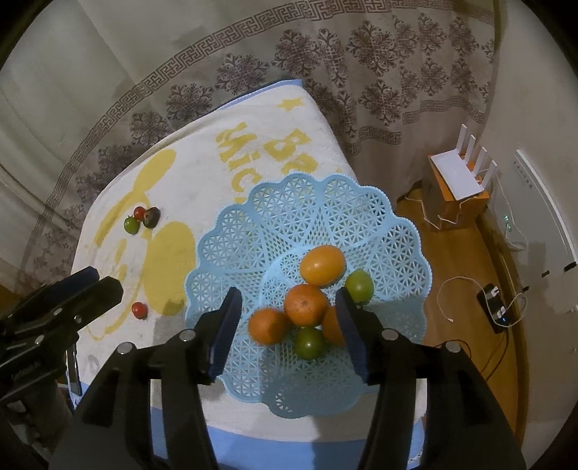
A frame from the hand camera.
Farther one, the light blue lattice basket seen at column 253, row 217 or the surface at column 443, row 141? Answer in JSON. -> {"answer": "surface at column 443, row 141"}
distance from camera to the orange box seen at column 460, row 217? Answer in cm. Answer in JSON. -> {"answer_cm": 69.7}
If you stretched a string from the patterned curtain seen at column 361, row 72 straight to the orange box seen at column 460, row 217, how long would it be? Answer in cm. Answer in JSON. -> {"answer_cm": 67.7}
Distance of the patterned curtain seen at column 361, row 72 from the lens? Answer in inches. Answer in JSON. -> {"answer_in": 16.3}
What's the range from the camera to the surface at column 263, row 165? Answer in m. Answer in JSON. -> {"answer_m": 0.313}
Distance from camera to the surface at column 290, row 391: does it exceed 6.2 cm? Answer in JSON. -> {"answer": true}
